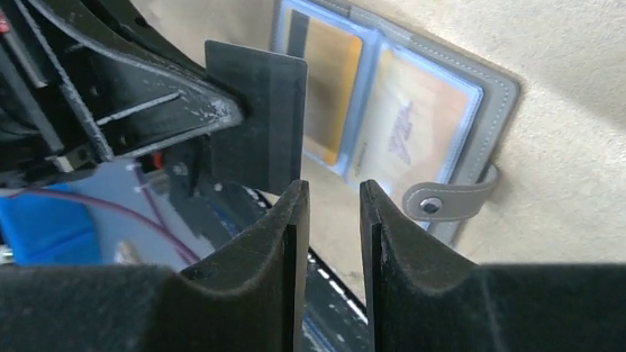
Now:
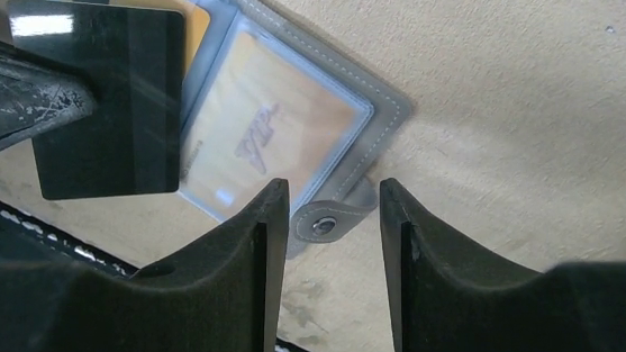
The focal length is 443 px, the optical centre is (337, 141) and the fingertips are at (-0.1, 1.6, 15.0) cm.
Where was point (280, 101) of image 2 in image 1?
[413, 98]
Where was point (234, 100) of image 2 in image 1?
[383, 104]
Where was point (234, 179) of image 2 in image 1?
[388, 172]
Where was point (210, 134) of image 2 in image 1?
[370, 135]
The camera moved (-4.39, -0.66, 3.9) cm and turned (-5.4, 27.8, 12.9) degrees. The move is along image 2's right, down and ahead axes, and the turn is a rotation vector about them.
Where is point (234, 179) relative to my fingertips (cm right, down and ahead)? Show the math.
In image 1: (388, 172)
Lens distortion: small
Without the rotation = (388, 172) rotated by (5.4, -27.8, -12.9) degrees = (168, 143)
Shift in x = 168 − 234 = -66 px
Pixels from centre = 168 − 337 = -169 px
Depth = (focal length × move right − pixels from centre × move ahead) / shift = (443 × (-4.39) − (-169) × 3.9) / (-66) = (-1944.77 − (-659.1)) / (-66) = -1285.67 / (-66) = 19.5 cm
Right of the camera = (x − centre x) × depth / focal length = (234 − 337) × 19.5 / 443 = -4.5 cm
Down from the camera = (y − centre y) × depth / focal length = (179 − 141) × 19.5 / 443 = 1.7 cm
From the fingertips = (right, down, depth) − fingertips = (-4.5, 1.7, 19.5) − (-0.1, 1.6, 15.0) = (-4.4, 0.1, 4.5) cm
Between the fingers? no
